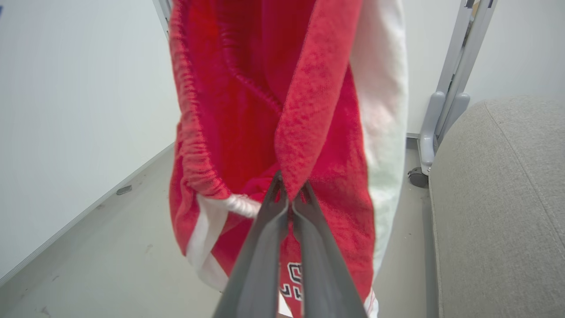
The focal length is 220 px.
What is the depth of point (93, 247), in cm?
64.0
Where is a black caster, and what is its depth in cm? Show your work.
Position in the image: (416, 177)
Edge pixels: (411, 170), (425, 187)
Span in the image = √((425 - 411)² + (187 - 170)²) = 22 px
Actual span ≈ 6.5 cm
Depth = focal length · actual span / span in the image = 220 · 6.5 / 22 = 65.0 cm
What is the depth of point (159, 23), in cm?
75.2
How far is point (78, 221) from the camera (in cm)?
73.0
